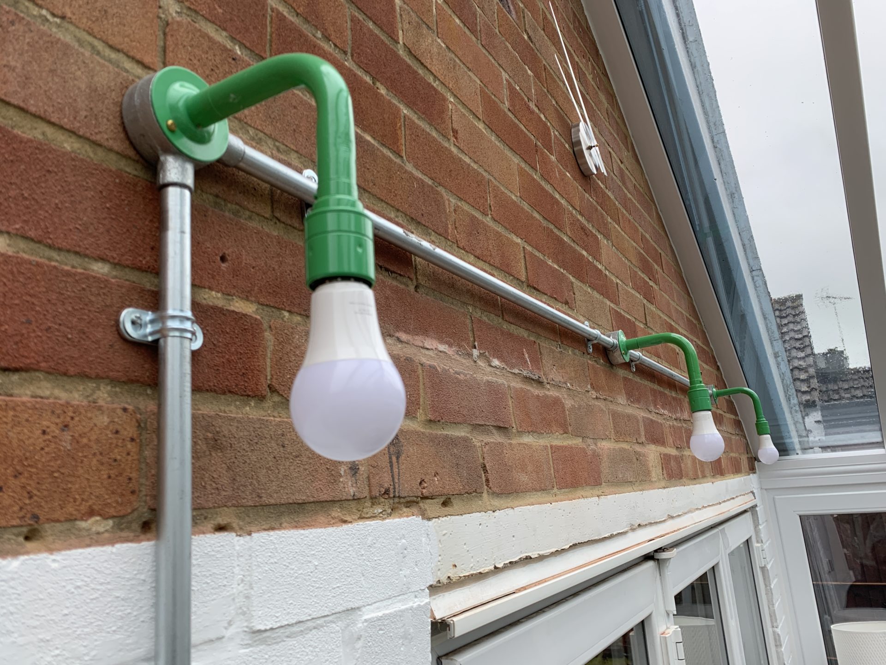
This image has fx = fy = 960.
Operator: Say whether the light bulb @ (345, 377) sits closer to the lens than the red brick @ (257, 465) does. Return a boolean.
Robot: True
Operator: Depth of the spot at pixel (176, 375) from the viewer in centimeters?
Robot: The distance from the camera to the spot at pixel (176, 375) is 62.2 cm.
Operator: What is the depth value of the spot at pixel (104, 157) in centimeters?
Robot: The spot at pixel (104, 157) has a depth from the camera of 64.3 cm.
Operator: Distance between the red brick @ (257, 465) and the spot at pixel (445, 384) please
(Unit: centimeters)
Robot: The distance of the red brick @ (257, 465) from the spot at pixel (445, 384) is about 30.2 cm.
Operator: Identify the one closer to the camera: the spot at pixel (336, 222) or the spot at pixel (445, 384).
Robot: Measured from the camera, the closer of the spot at pixel (336, 222) and the spot at pixel (445, 384) is the spot at pixel (336, 222).
Operator: Now find how far the spot at pixel (176, 375) is from the light bulb @ (345, 377). (Unit: centimeters)
Robot: As the crow flies, the light bulb @ (345, 377) to the spot at pixel (176, 375) is 16.0 cm.
